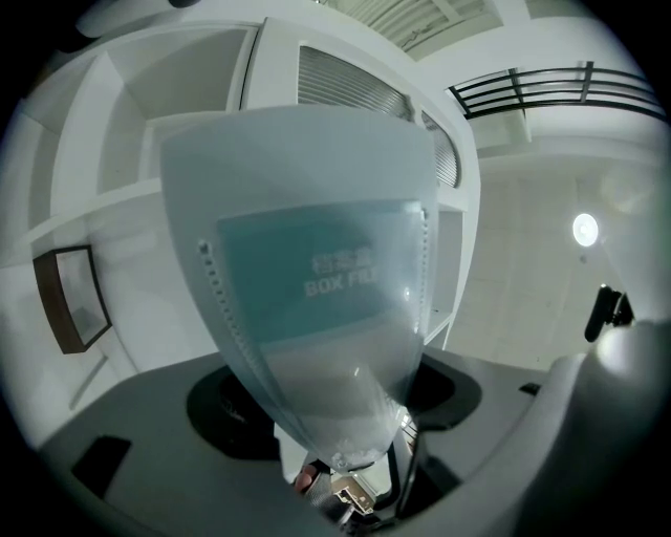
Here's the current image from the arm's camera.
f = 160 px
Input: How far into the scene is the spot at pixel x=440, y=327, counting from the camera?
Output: 50.6cm
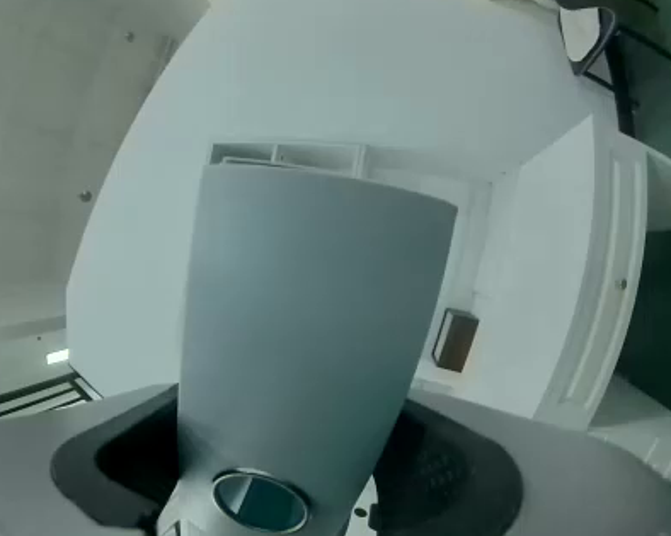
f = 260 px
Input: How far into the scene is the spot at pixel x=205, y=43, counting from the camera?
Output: 114.9cm
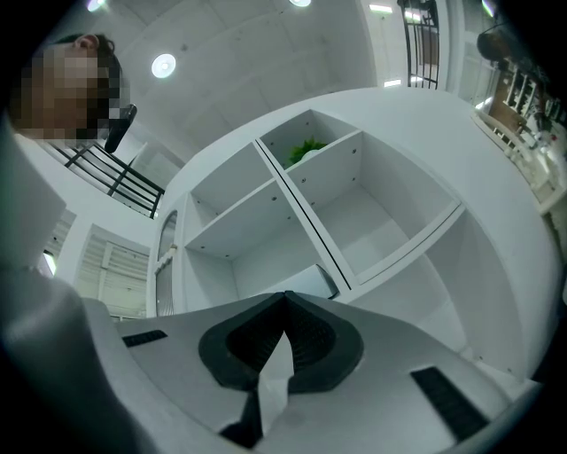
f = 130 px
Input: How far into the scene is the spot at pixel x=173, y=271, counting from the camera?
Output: 35.3cm
